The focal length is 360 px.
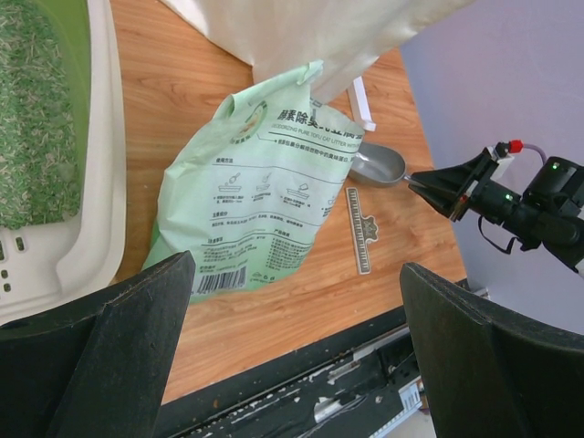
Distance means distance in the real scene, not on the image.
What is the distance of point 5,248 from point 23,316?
0.163ft

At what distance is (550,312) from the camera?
73.5 cm

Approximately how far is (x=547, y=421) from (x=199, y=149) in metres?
0.248

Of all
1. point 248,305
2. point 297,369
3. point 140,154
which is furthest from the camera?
point 297,369

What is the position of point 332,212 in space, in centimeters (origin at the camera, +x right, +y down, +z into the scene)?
(5.7, -1.7, 58.6)

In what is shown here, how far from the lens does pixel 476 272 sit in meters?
0.842

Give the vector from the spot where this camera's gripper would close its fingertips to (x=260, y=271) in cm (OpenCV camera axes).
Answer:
(-4.3, 3.9, 26.7)

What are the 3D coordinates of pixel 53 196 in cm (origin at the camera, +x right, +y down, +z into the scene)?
(-23.7, -2.5, 34.2)

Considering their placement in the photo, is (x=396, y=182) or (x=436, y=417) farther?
(x=396, y=182)

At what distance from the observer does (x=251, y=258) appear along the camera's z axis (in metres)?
0.402

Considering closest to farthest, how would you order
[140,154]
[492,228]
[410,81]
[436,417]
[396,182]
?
[436,417], [140,154], [396,182], [492,228], [410,81]

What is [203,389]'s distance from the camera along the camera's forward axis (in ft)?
1.317

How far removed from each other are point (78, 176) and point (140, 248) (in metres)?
0.097

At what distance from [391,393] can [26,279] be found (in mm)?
516

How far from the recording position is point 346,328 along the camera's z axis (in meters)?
0.542

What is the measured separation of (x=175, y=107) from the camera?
18.10 inches

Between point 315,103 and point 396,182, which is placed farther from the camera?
point 396,182

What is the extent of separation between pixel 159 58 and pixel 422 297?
0.474 m

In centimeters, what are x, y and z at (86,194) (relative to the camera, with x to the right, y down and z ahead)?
(-16.4, -2.1, 27.4)

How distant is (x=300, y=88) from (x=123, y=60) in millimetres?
250

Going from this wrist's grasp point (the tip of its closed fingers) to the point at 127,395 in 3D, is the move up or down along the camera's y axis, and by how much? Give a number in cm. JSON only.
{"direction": "down", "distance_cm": 2.8}

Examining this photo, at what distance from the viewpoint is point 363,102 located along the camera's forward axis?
2.238 feet

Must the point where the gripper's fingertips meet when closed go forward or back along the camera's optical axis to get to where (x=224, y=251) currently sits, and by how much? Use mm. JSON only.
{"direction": "forward", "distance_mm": 201}

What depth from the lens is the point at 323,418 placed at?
1.565 feet

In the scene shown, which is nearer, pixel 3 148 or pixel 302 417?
pixel 3 148

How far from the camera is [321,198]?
0.375 meters

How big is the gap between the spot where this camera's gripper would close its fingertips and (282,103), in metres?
0.220
